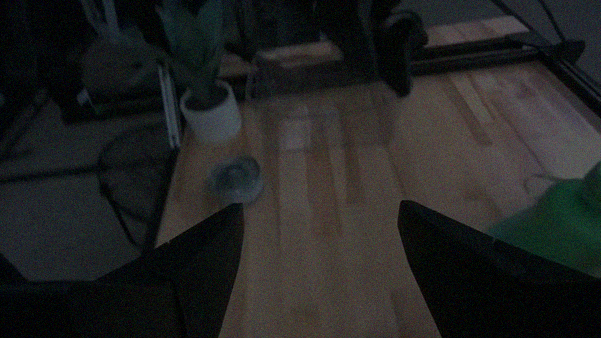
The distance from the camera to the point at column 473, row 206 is 42.6cm.
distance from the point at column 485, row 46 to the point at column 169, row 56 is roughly 61.0cm
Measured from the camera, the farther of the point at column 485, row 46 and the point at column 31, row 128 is the point at column 31, row 128.
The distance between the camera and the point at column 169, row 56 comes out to 43.3cm.
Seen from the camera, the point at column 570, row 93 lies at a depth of 53.7cm.
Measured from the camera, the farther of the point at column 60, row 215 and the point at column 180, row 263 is the point at column 60, row 215.
